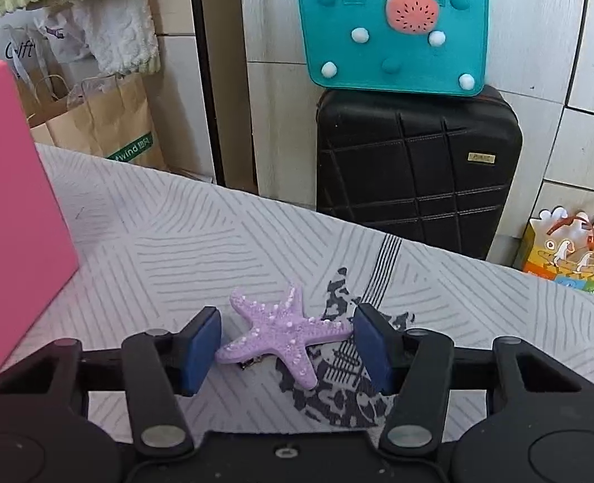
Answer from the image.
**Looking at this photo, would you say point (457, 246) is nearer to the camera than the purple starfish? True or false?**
False

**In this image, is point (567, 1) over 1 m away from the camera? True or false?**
False

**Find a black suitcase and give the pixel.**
(418, 168)

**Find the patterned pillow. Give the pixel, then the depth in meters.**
This image doesn't seem to have a patterned pillow in it.

